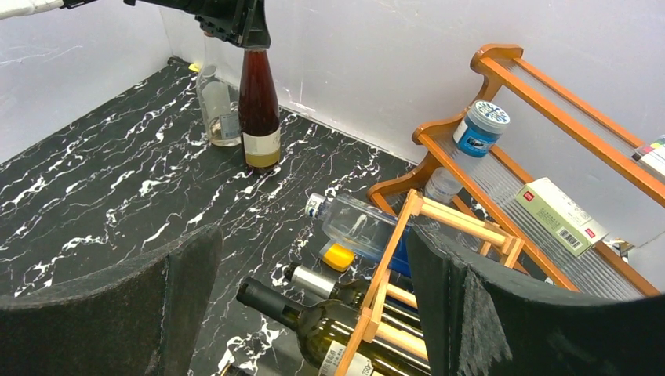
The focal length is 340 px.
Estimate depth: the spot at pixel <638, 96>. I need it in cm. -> 51.8 cm from the camera.
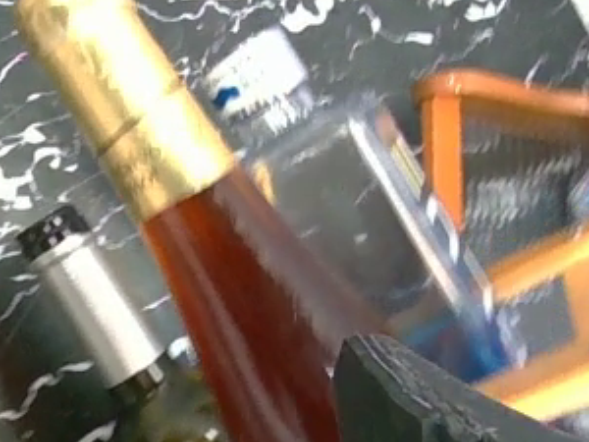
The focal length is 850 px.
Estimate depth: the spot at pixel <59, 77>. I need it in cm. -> 19.5 cm from the camera.
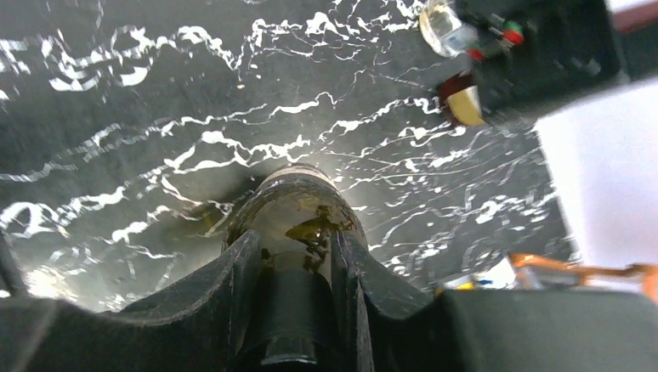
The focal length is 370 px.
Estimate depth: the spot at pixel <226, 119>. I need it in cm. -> 37.5 cm from the camera.
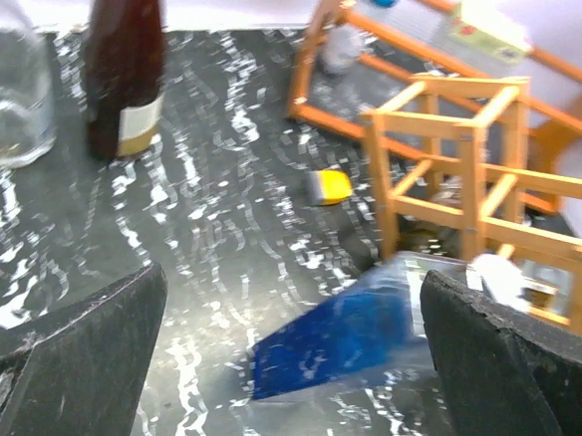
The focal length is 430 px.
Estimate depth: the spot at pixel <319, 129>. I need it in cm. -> 63.4 cm from the camera.
